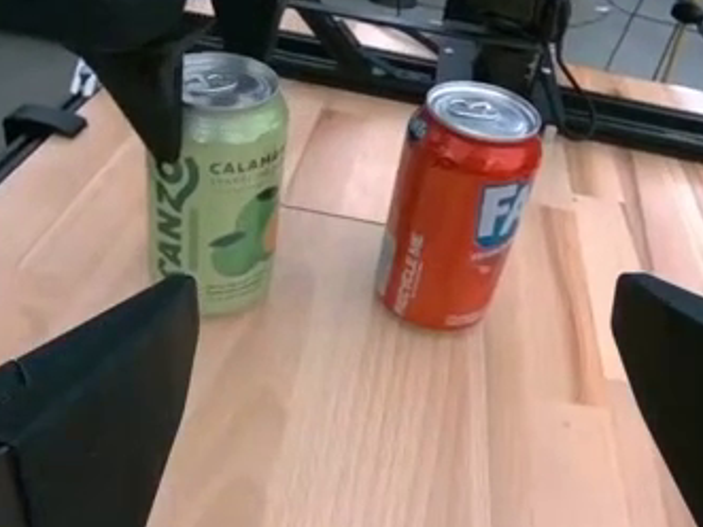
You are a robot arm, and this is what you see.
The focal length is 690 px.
**If you cut the photo in half but wanted to keep the orange-red can seen at x=461, y=209, which half would you throw away, right or left?**
Left.

**One person says the orange-red can seen at x=461, y=209 is left of the green can seen at x=215, y=198 in the camera view; another says right. Which word did the mistaken person use: left or right?**
Left.

